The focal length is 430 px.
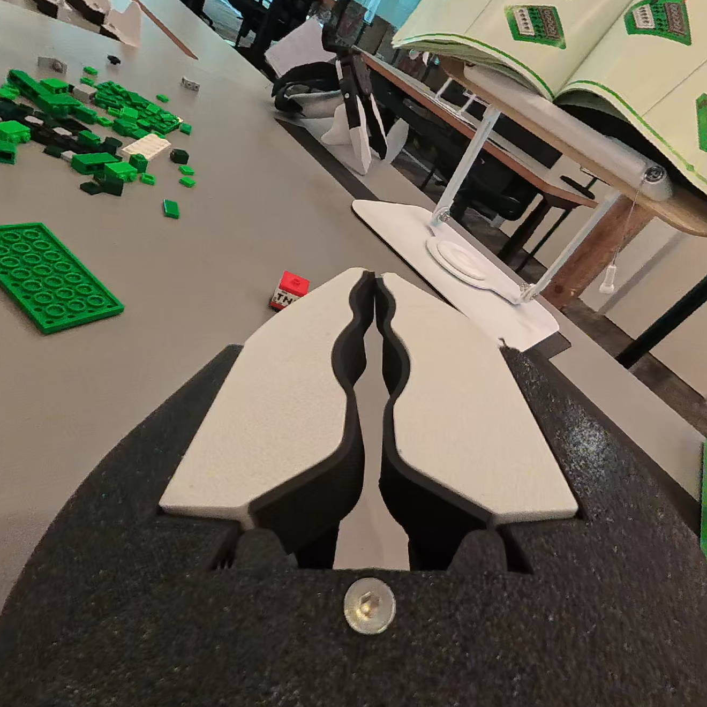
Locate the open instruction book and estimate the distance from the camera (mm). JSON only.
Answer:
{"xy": [667, 16], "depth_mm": 266}

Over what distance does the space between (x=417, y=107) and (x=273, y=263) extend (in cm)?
204.9

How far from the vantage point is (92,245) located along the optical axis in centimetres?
22.0

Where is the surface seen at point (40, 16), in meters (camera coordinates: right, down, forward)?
(-0.297, -0.324, 0.393)

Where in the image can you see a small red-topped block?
(289,289)

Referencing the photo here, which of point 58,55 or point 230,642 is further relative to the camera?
point 58,55

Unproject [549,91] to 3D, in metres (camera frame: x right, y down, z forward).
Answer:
(0.161, -0.215, 0.323)

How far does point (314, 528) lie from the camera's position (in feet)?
0.254

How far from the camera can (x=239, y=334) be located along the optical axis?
8.89 inches

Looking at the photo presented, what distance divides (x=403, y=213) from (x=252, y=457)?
1.483 ft

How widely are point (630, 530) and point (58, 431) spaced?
16.6 cm

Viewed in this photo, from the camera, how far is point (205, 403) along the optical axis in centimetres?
8.3

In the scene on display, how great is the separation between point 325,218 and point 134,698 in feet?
1.200

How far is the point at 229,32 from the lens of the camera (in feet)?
14.072

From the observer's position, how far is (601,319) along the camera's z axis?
3.298m

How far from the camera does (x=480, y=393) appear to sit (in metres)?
0.083

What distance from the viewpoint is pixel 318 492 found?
0.071 meters

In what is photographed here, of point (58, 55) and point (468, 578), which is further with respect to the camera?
point (58, 55)
